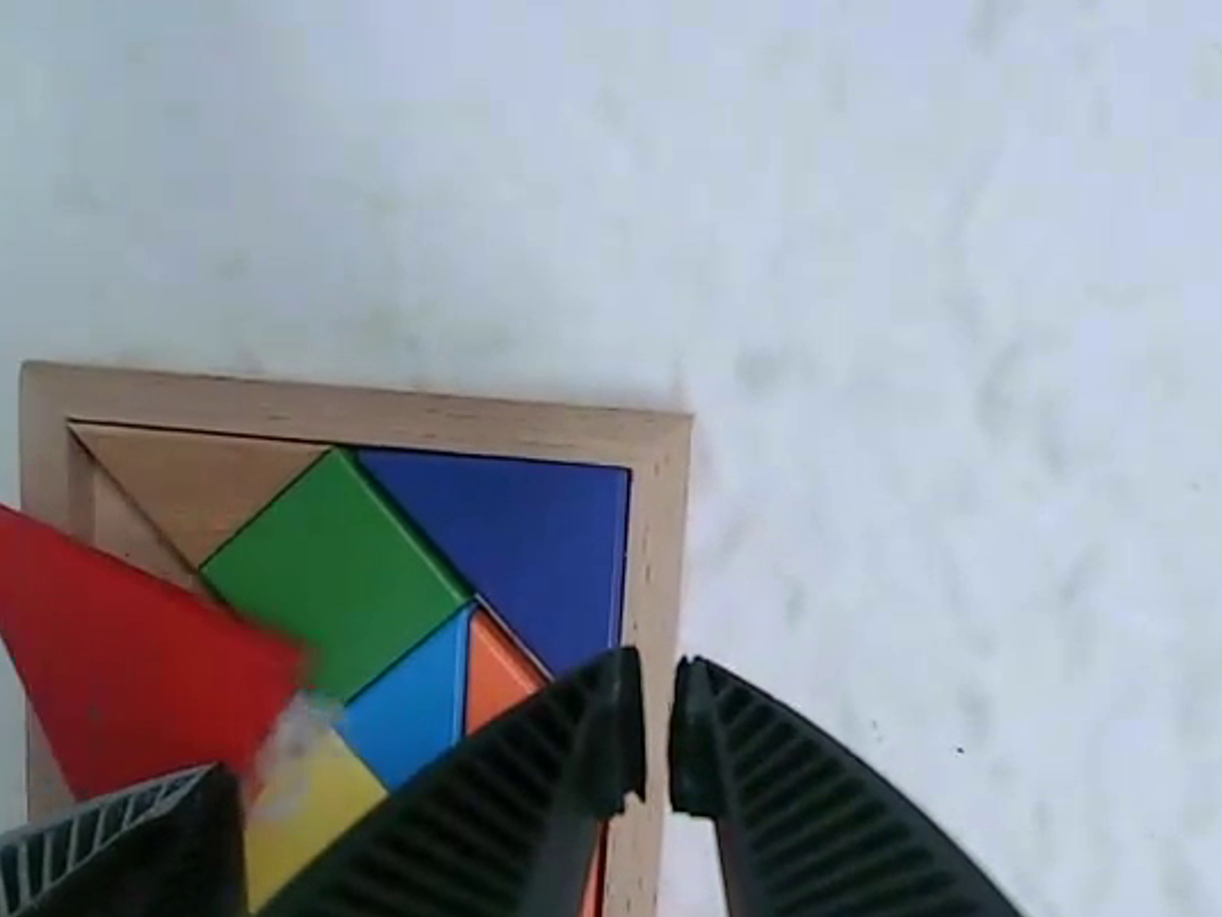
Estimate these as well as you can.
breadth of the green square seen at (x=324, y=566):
36 mm.
